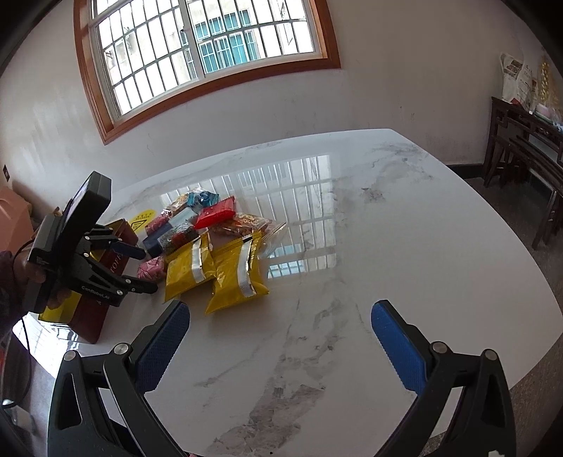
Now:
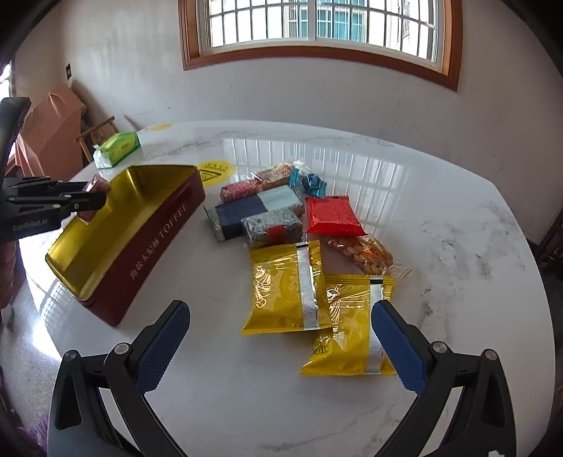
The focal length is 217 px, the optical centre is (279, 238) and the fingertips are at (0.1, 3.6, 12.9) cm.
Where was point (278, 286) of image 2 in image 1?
[178, 268]
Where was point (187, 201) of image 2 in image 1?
[124, 244]
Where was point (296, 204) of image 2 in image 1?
[192, 216]
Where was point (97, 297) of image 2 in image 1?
[78, 318]
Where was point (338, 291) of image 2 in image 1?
[223, 256]
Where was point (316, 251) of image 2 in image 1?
[205, 238]
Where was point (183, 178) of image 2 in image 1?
[116, 229]
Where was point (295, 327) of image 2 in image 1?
[191, 285]
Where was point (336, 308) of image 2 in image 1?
[219, 266]
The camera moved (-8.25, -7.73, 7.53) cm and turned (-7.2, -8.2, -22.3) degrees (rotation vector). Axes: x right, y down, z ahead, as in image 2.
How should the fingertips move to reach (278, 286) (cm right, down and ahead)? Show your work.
Match in image 1: (178, 268)
Lens distortion: small
Corrected for the turn = (178, 268) rotated by (7.2, 8.2, 22.3) degrees = (214, 208)
Parallax in y = 208 - 286 = -78 px
Pixels from centre = 208 - 238 = -30 px
Depth = (focal length · move down - pixels from centre · move ahead) / parallax = (217 · (-7.73) - (-30) · 7.53) / (-78) = (-1677.41 - (-225.9)) / (-78) = -1451.51 / (-78) = 18.6 cm
Right of the camera = (x - centre x) · depth / focal length = (278 - 279) · 18.6 / 217 = -0.1 cm
Down from the camera = (y - centre y) · depth / focal length = (286 - 238) · 18.6 / 217 = 4.1 cm
From the fingertips = (right, down, depth) - fingertips = (-0.1, 4.1, 18.6) - (0.1, 3.6, 12.9) = (-0.2, 0.5, 5.7) cm
Between the fingers? no
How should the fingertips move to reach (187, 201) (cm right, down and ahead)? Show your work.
Match in image 1: (124, 244)
Lens distortion: too large to triangulate
Depth by eye ≈ 26.8 cm
Right of the camera ≈ -12.2 cm
Down from the camera ≈ -4.9 cm
From the fingertips = (right, down, depth) - fingertips = (-12.2, -4.9, 26.8) - (0.1, 3.6, 12.9) = (-12.3, -8.5, 13.9) cm
Between the fingers? no
